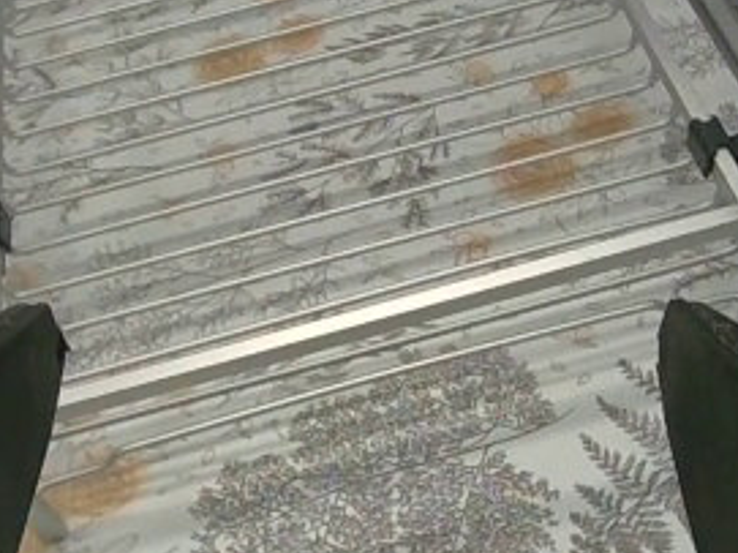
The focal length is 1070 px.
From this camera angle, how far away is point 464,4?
576mm

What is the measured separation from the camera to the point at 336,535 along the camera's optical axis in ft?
1.397

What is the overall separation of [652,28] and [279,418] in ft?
0.758

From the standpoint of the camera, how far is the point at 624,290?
46.6 cm

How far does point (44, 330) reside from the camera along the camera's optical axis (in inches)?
5.78

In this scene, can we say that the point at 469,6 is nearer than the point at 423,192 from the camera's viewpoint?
No

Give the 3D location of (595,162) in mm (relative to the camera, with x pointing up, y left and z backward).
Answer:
(54, -107, -505)

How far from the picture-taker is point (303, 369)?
1.525 feet

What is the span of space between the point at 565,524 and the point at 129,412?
18.6 cm

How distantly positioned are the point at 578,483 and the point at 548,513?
0.017 m

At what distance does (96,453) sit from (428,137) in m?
0.216

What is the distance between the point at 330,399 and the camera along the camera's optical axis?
45.9cm

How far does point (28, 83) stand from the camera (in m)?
0.593

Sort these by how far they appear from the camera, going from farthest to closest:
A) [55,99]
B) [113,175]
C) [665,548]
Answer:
[55,99] → [113,175] → [665,548]

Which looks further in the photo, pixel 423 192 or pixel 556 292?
pixel 423 192

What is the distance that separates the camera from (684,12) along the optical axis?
55.0cm

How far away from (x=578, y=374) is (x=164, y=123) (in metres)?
0.255

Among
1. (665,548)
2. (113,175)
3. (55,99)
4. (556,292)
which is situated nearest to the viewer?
(665,548)

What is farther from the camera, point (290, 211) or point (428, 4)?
point (428, 4)

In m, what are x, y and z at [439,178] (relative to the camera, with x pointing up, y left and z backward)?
(0.048, -0.034, -0.514)

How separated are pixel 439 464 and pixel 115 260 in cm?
18.9

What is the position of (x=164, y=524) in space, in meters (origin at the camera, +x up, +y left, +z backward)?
(-0.099, 0.082, -0.439)

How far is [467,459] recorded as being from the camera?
43.5cm
